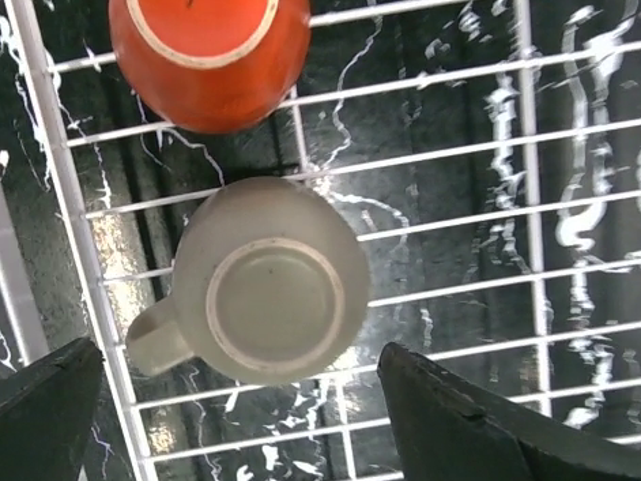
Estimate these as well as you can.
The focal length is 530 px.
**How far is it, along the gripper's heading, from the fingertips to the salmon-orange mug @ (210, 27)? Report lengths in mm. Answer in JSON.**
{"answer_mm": 52}

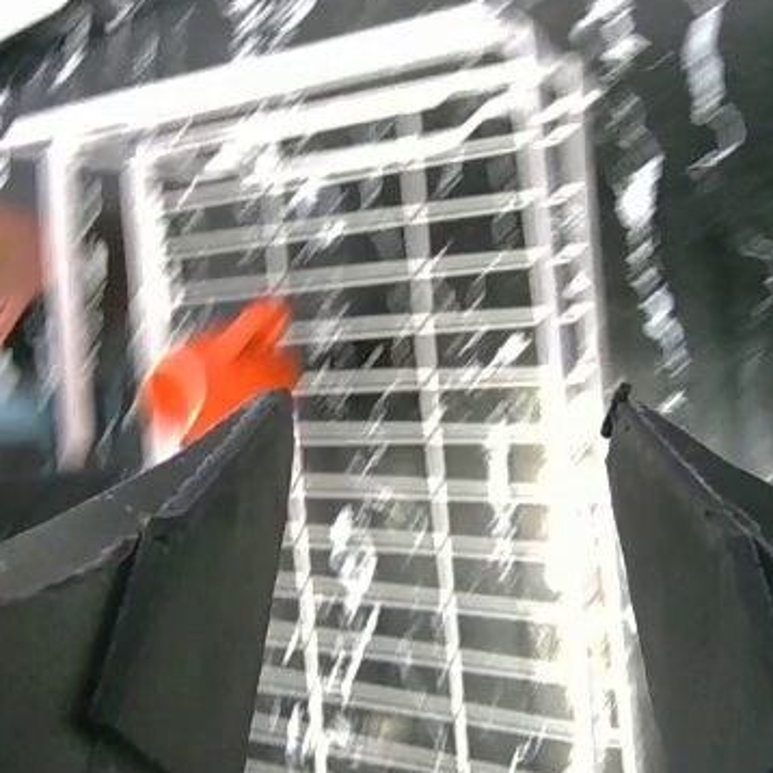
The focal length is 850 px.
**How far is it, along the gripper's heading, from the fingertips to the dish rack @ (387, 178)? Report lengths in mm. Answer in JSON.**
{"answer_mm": 268}

